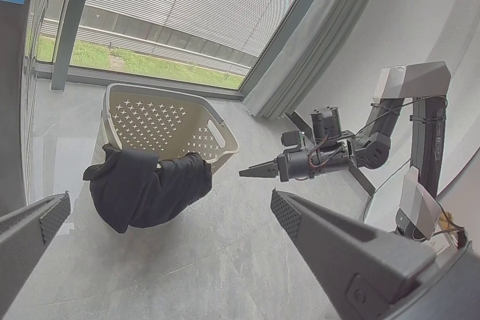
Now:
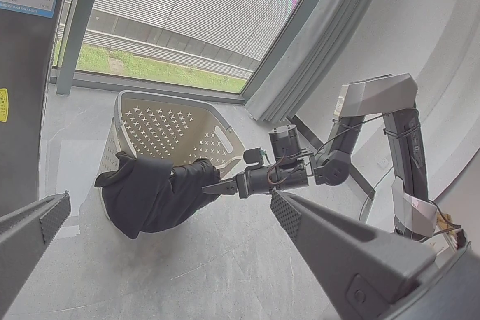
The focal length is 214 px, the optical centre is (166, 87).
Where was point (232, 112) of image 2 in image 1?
[229, 108]
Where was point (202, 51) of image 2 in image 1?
[199, 47]
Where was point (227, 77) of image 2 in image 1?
[228, 74]
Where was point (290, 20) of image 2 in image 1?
[288, 15]
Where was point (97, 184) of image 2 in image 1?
[85, 177]
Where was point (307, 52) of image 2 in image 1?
[306, 48]
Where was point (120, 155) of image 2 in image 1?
[106, 148]
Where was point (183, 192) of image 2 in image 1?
[172, 186]
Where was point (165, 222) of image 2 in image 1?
[155, 216]
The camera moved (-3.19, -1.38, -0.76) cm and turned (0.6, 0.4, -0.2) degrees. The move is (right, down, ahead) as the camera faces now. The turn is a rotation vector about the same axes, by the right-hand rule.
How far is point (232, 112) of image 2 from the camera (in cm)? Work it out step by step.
Same point in image 1: (229, 108)
Lens distortion: small
Corrected for the turn = (229, 108) rotated by (-0.6, -0.4, 0.2) degrees = (227, 110)
Disparity in x = 227 - 232 = -5 px, too small to triangulate
Estimated depth ≈ 161.9 cm
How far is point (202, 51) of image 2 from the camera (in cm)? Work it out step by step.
Same point in image 1: (199, 47)
Lens distortion: small
Corrected for the turn = (199, 47) rotated by (-0.6, -0.4, 0.2) degrees = (198, 49)
Disparity in x = 198 - 202 = -4 px, too small to triangulate
Estimated depth ≈ 136.3 cm
